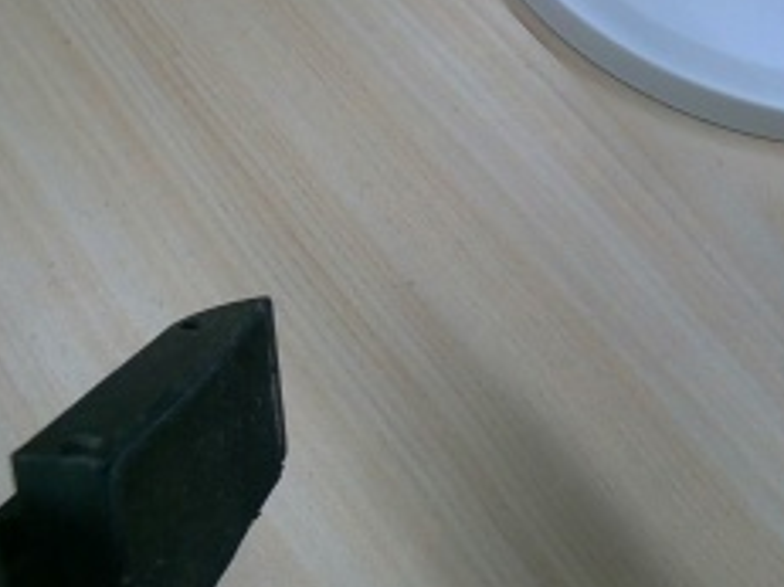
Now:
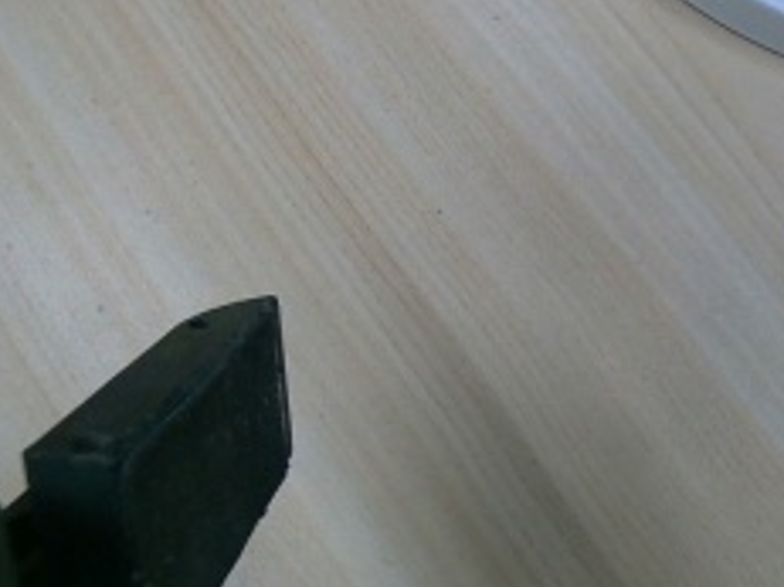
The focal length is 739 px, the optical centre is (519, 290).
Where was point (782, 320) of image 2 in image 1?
[727, 363]
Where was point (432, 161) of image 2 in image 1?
[403, 239]
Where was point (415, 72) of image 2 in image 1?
[386, 162]
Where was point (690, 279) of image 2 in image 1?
[640, 331]
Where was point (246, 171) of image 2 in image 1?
[238, 258]
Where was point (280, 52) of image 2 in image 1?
[266, 152]
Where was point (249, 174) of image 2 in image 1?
[241, 261]
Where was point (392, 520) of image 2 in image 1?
[376, 567]
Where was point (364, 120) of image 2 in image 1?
[342, 206]
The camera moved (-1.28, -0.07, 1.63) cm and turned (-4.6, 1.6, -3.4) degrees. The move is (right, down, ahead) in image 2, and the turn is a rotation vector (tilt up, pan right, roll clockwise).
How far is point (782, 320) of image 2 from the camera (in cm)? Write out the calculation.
In image 1: (727, 363)
Lens distortion: small
Corrected for the turn = (727, 363) rotated by (4.6, -1.6, 3.4) degrees = (701, 315)
Disparity in x = 701 − 782 = -81 px
Pixels from centre = 701 − 519 = 182 px
Depth = (focal length × move right − pixels from centre × move ahead) / disparity = (739 × (-1.28) − 182 × 1.63) / (-81) = (-945.92 − 296.66) / (-81) = -1242.58 / (-81) = 15.3 cm
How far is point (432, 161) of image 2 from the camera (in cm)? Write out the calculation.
In image 1: (403, 239)
Lens distortion: small
Corrected for the turn = (403, 239) rotated by (4.6, -1.6, 3.4) degrees = (386, 171)
Disparity in x = 386 − 432 = -46 px
Pixels from centre = 386 − 519 = -133 px
Depth = (focal length × move right − pixels from centre × move ahead) / disparity = (739 × (-1.28) − (-133) × 1.63) / (-46) = (-945.92 − (-216.79)) / (-46) = -729.13 / (-46) = 15.9 cm
